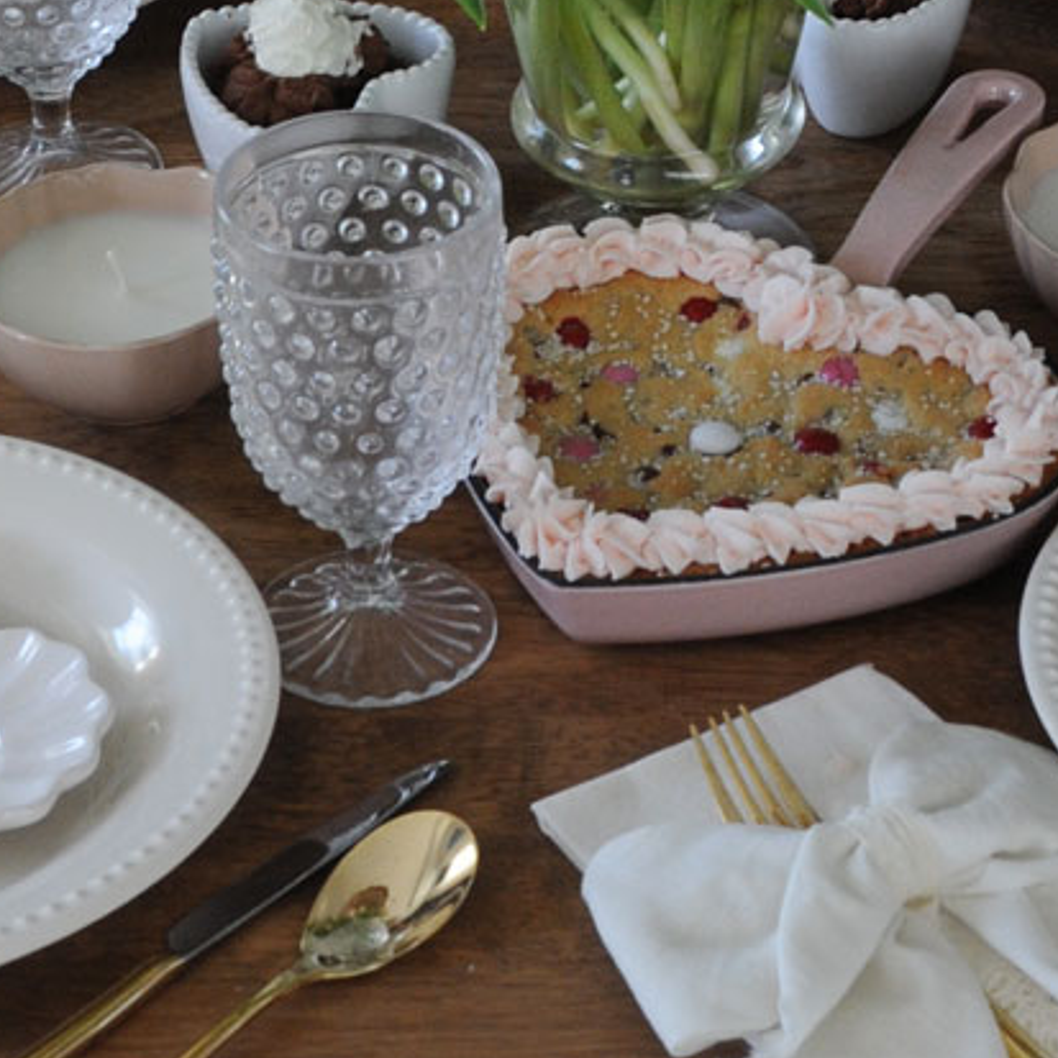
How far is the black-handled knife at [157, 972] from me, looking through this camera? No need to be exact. 115 cm
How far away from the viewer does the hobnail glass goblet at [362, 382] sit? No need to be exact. 121 cm
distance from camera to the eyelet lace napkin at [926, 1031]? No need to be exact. 113 cm
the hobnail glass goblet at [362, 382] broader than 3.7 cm Yes
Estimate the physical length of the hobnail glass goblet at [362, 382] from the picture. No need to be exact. 17 cm
